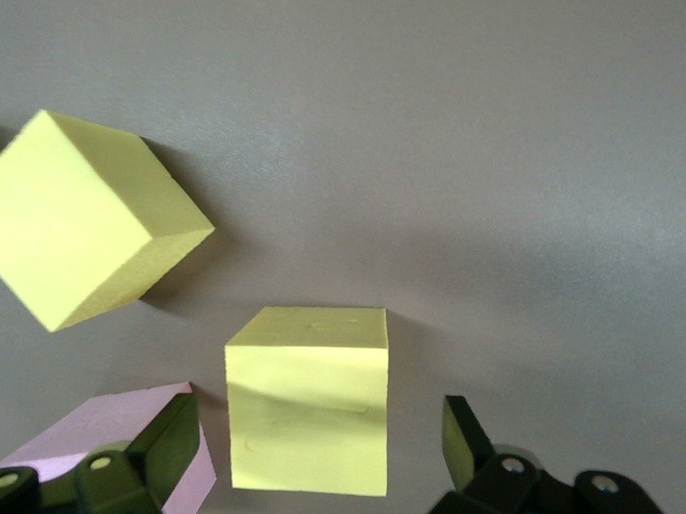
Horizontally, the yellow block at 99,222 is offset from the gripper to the left.
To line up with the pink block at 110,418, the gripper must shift left.
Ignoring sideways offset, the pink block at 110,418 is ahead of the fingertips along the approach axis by 35 millimetres.
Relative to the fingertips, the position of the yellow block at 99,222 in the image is higher.
